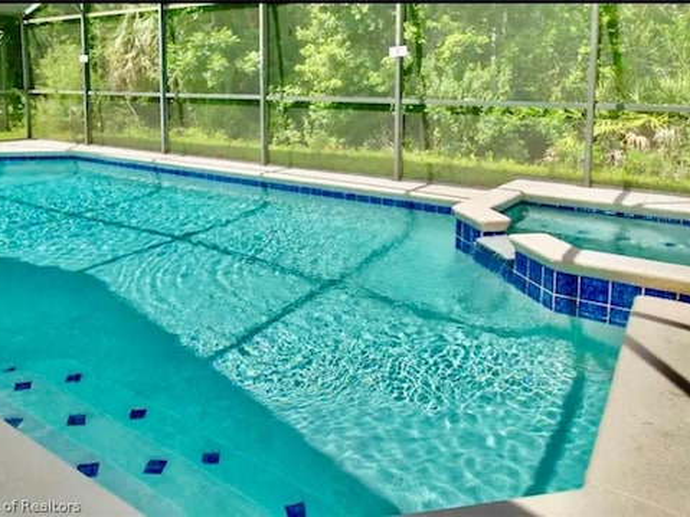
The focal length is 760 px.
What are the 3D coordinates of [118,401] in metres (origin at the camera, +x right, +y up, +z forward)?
(-1.04, -0.66, 3.48)

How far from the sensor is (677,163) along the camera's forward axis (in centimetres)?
757

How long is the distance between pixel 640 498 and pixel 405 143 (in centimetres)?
707

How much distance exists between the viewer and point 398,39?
8.64 meters

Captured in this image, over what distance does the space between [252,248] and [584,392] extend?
11.4 ft

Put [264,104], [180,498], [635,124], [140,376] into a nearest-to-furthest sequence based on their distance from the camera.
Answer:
[180,498] < [140,376] < [635,124] < [264,104]

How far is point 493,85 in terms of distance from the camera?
8.37 metres

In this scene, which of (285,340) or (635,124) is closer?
(285,340)

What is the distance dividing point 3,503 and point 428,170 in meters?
7.30

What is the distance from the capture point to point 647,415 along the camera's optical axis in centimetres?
280

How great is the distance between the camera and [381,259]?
6200 mm

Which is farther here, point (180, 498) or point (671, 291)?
point (671, 291)

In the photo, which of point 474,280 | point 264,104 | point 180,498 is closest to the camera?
point 180,498

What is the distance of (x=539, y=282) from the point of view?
16.8 ft

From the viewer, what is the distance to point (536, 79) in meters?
8.12

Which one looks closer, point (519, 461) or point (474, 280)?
point (519, 461)

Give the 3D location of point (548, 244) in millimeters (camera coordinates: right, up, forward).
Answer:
(1357, 96, 5215)

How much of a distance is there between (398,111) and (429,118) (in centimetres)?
37

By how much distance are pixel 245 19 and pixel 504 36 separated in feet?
12.3

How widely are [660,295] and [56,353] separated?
3382mm

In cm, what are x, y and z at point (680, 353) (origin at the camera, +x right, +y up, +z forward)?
(145, -41, 341)

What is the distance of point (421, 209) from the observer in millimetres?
8109

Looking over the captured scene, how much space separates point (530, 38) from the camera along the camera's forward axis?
26.6 ft
